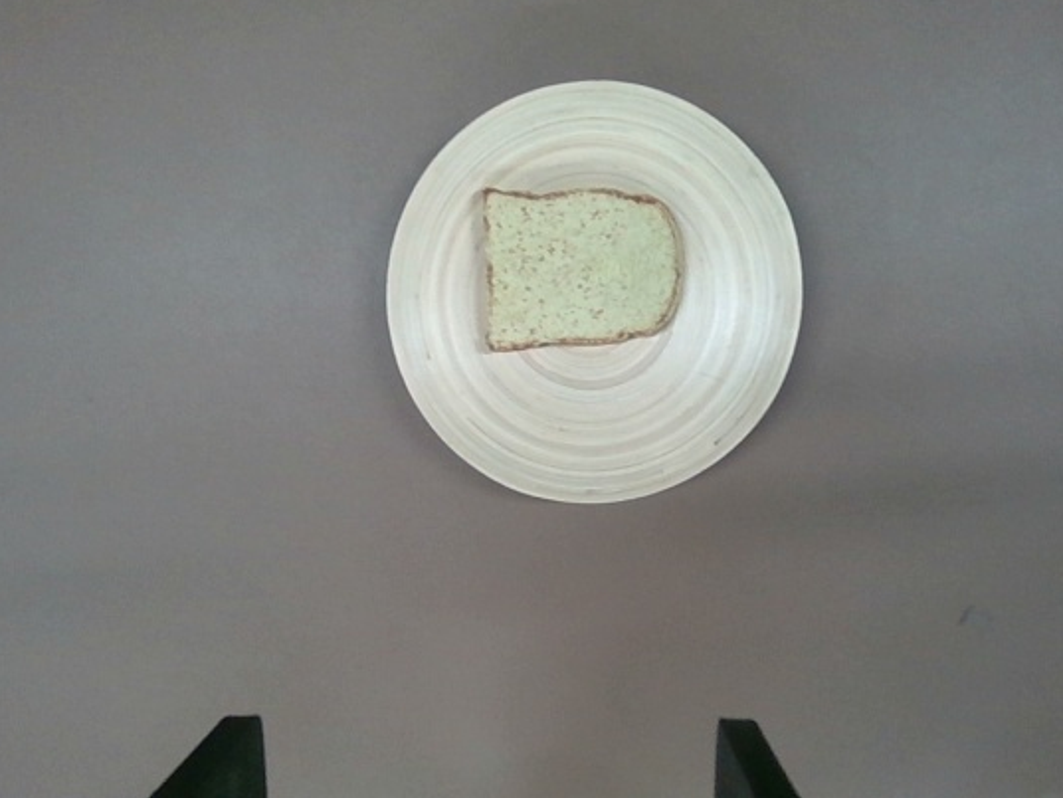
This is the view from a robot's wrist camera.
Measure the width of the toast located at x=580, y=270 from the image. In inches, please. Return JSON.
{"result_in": 5.7}
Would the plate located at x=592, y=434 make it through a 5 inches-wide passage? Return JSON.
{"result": false}
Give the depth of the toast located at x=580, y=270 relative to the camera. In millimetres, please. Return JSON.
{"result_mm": 562}
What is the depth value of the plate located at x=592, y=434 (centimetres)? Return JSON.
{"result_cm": 59.6}
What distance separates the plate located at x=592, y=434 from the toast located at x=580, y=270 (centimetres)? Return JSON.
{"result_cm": 12.4}
